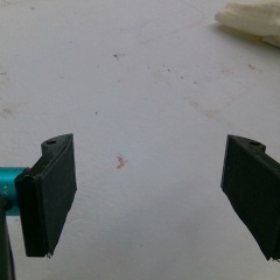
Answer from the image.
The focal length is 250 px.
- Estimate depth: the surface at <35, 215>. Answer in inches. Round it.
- approximately 3 inches
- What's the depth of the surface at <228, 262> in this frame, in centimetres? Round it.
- approximately 15 centimetres
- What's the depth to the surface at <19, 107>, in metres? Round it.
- approximately 0.21 metres
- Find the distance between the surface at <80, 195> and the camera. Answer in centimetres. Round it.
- approximately 17 centimetres
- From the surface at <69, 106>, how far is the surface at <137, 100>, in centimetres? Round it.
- approximately 6 centimetres
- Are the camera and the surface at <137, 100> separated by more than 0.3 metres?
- no
